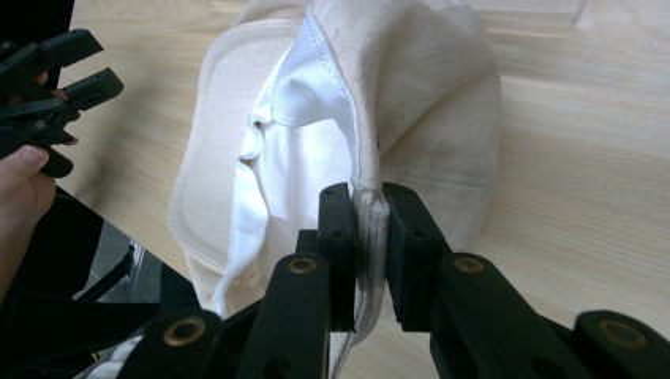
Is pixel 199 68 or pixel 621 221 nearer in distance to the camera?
pixel 621 221

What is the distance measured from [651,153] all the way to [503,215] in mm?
68

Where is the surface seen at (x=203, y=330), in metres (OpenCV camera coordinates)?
(-0.021, 0.023, 0.056)

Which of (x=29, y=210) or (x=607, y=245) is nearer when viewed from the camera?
(x=607, y=245)

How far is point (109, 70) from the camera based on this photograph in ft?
0.92

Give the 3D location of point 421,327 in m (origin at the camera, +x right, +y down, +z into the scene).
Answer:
(0.020, 0.032, 0.079)

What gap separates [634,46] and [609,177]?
62 millimetres

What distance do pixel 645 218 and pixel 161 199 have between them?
1.175 ft

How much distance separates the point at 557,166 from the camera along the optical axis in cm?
17.4

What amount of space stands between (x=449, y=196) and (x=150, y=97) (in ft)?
1.06

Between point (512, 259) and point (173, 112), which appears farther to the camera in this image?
point (173, 112)

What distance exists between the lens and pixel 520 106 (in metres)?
0.18

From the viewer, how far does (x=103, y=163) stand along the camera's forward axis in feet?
1.29

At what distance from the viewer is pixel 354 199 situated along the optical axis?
98 mm

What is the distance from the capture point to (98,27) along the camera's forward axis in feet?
1.37

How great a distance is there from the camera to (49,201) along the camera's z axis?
343mm

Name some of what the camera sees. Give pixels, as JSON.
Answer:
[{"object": "cap", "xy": [411, 101]}]

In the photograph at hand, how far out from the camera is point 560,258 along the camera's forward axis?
0.17 m
